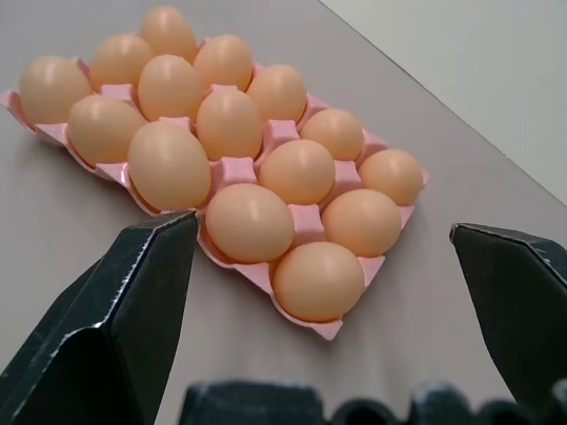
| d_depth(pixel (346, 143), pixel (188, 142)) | 4.6 cm |
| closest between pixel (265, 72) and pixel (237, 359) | pixel (237, 359) |
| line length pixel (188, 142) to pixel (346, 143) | 9.8 cm |
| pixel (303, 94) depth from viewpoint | 27.4 cm |
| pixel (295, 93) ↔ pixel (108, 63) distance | 11.5 cm |
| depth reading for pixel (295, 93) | 27.0 cm |
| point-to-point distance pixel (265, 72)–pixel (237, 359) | 18.0 cm |
